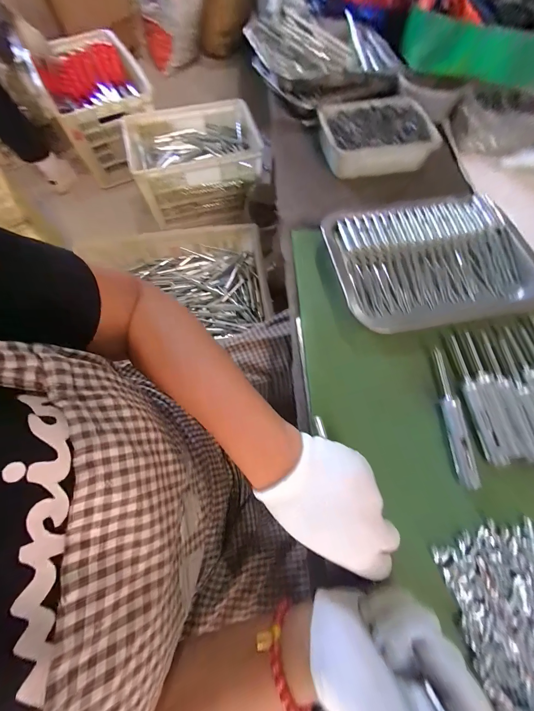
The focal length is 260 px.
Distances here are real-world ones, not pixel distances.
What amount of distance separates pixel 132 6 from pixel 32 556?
92.44 inches

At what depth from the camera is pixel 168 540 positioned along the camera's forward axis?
17.5cm

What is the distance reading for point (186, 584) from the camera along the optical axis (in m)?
0.21

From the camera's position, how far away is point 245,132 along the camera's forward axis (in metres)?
1.05

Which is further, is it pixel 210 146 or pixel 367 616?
pixel 210 146

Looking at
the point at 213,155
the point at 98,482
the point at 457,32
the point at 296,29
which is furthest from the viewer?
the point at 213,155

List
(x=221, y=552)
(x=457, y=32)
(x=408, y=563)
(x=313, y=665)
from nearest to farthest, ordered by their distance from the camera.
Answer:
(x=313, y=665)
(x=408, y=563)
(x=221, y=552)
(x=457, y=32)

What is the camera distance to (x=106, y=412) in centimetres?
16.6

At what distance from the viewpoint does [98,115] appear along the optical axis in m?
0.96

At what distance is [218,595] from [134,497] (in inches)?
11.51

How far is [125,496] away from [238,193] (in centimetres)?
115.8

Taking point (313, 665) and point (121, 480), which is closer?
point (121, 480)

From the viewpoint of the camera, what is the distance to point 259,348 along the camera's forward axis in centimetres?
46.2

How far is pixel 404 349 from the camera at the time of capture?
12.58 inches

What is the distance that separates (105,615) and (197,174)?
112.5 centimetres

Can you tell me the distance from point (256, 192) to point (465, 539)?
111.8 cm

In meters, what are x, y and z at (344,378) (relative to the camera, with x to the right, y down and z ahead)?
(0.107, 0.032, 0.357)

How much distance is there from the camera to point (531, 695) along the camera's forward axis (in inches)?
8.16

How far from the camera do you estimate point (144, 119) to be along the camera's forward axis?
0.95 meters

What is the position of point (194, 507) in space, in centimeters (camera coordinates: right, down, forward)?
(-7.0, 14.8, 25.1)

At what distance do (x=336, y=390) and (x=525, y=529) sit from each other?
226mm

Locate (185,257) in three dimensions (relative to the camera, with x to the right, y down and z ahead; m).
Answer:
(-0.247, -0.299, 0.784)

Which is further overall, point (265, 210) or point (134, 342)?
point (265, 210)
